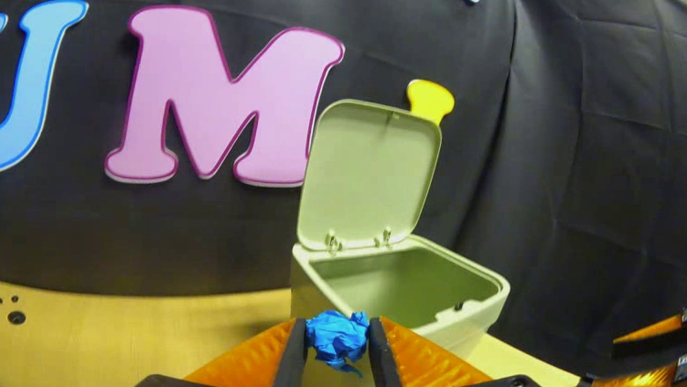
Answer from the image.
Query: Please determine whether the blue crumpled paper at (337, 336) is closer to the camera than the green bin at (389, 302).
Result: yes
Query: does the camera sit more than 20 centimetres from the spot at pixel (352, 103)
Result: yes
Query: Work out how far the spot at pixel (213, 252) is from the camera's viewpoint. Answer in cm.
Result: About 48.3 centimetres from the camera.
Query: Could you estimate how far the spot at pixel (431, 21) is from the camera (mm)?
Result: Close to 535 millimetres.
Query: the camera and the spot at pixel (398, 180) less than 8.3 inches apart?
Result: no
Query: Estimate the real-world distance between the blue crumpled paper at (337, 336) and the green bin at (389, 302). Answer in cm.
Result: I get 34.3 centimetres.
